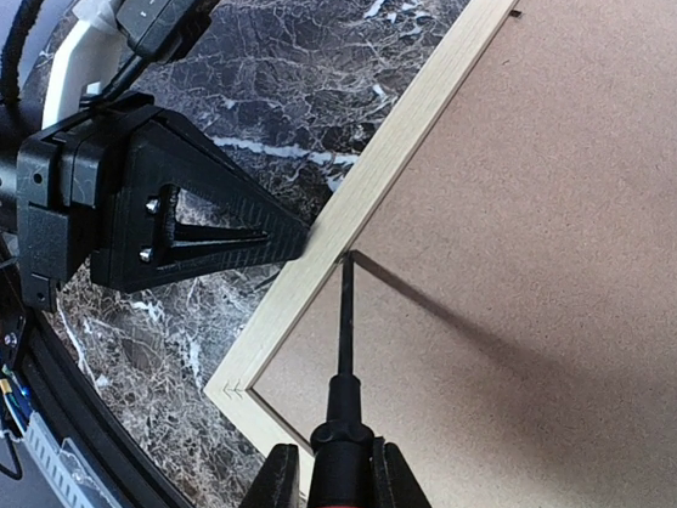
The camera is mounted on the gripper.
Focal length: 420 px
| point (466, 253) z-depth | 16.1cm |
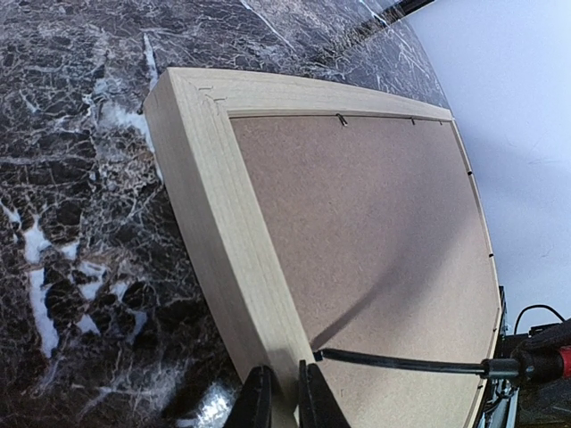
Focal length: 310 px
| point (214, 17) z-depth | 14.2cm |
